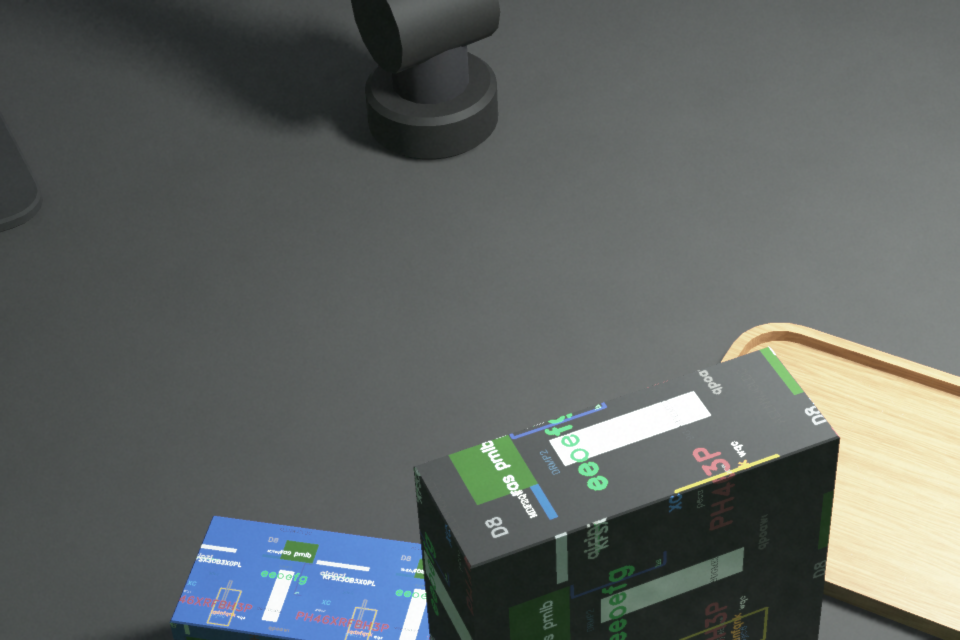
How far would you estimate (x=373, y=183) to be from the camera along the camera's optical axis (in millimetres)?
1357

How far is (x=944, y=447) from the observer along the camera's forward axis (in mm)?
1158

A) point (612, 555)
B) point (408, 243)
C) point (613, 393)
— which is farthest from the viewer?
point (408, 243)

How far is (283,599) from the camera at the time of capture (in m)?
1.006

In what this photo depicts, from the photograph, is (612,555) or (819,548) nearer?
(612,555)

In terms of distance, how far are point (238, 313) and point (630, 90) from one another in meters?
0.331

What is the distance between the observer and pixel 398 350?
1.240m

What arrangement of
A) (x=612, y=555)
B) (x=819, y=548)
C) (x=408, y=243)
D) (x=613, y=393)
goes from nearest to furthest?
1. (x=612, y=555)
2. (x=819, y=548)
3. (x=613, y=393)
4. (x=408, y=243)

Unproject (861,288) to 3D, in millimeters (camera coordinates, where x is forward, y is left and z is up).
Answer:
(1262, -234, 19)

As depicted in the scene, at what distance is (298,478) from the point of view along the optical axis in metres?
1.166

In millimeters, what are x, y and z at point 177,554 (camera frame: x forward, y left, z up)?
(1129, 166, -128)

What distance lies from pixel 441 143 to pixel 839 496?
0.382 meters

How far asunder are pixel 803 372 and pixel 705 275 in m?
0.104

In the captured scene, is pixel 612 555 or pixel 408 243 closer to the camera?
pixel 612 555

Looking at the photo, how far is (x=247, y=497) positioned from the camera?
1157mm

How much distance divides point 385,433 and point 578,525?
1.182 feet

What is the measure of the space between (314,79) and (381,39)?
0.130m

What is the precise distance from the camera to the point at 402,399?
1.209 m

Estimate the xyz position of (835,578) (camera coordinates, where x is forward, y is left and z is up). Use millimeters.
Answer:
(1082, -187, -136)

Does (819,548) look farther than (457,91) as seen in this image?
No

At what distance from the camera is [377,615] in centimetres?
99.6

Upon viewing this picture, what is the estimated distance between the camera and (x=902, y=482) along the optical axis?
1.140 meters

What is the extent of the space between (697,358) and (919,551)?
0.189 metres
